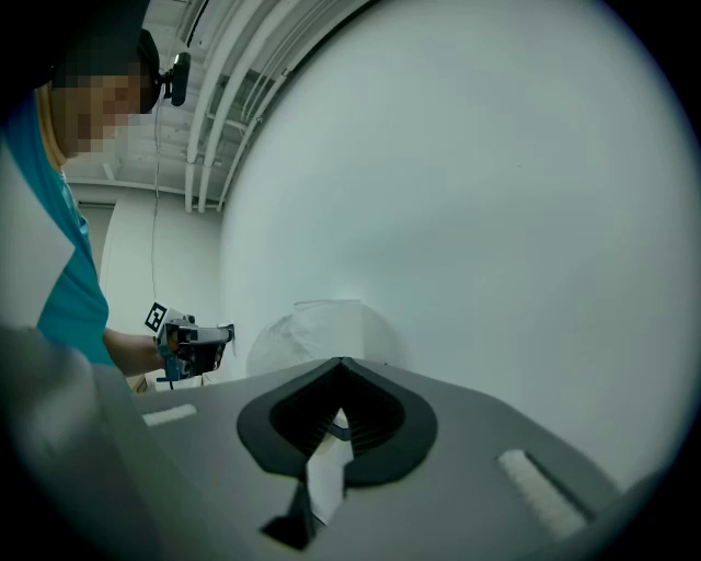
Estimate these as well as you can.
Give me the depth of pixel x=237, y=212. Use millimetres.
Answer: Roughly 1019 millimetres
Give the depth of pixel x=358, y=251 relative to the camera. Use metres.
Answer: Roughly 0.271 metres
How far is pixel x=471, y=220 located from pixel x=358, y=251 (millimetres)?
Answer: Roughly 169 millimetres
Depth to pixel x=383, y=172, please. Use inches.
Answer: Roughly 9.5 inches
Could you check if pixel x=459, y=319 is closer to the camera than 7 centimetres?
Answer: Nope
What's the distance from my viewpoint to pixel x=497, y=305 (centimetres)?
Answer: Roughly 13.6 centimetres
